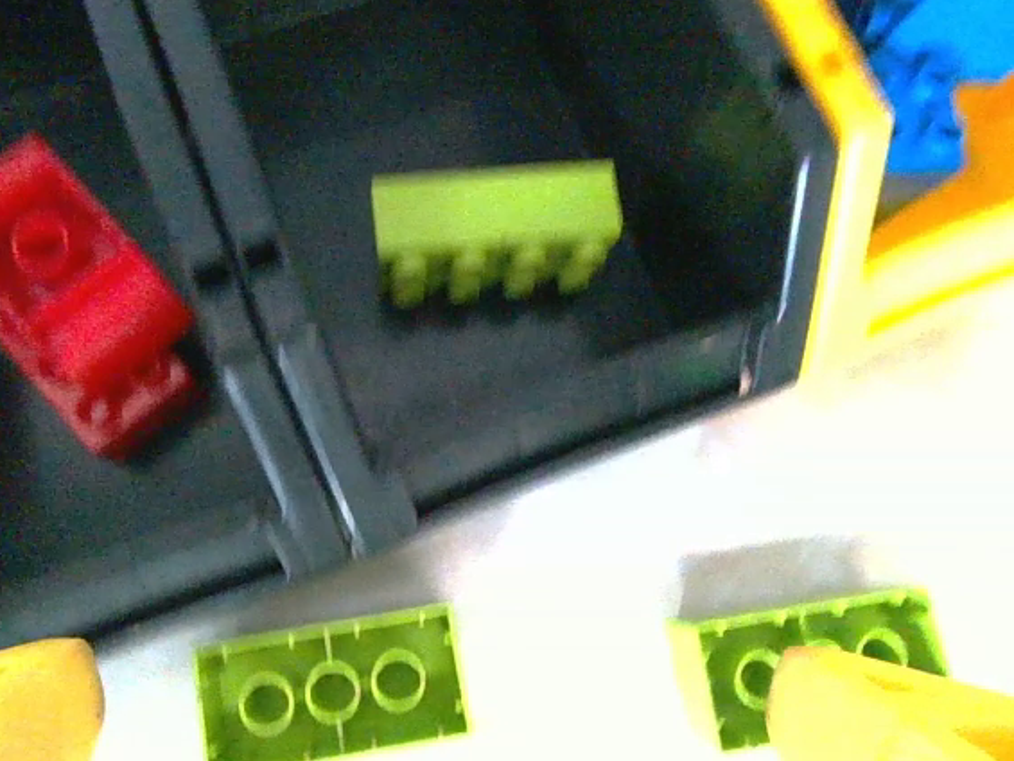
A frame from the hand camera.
- How wide should I open the fingers to get around the green brick at (361,684)?
1: 12.5 cm
2: 4.9 cm
3: 7.8 cm
4: 3.1 cm
- 4
- What is the true length of the green brick at (361,684), not its size in pixels?
1: 6.2 cm
2: 12.2 cm
- 1
- Quick one: depth of the lime green lego at (517,227)?
1: 3.9 cm
2: 8.4 cm
3: 18.0 cm
4: 1.8 cm
- 3
